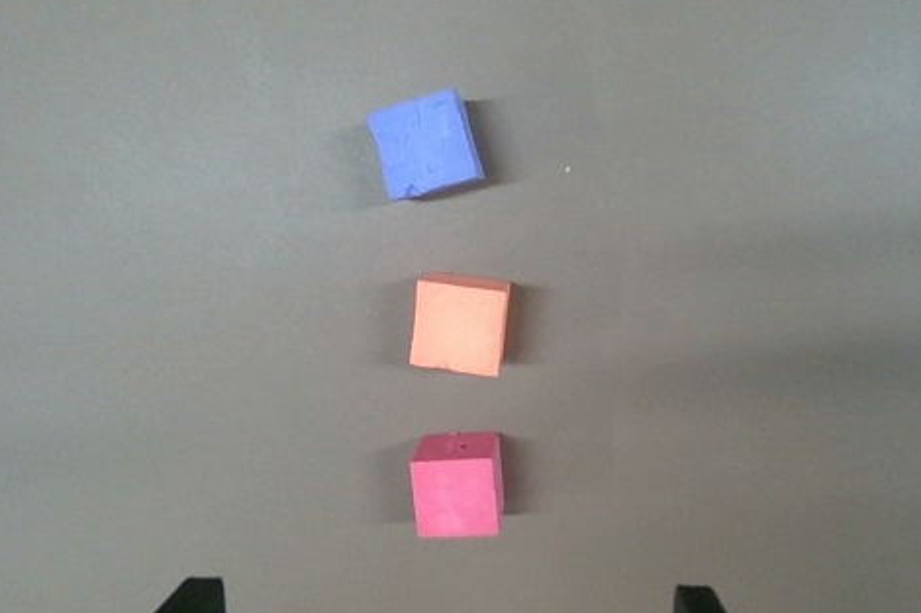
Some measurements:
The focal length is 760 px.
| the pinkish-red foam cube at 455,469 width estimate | 6.4 cm |
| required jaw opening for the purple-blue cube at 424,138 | 6.2 cm |
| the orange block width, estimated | 6.1 cm |
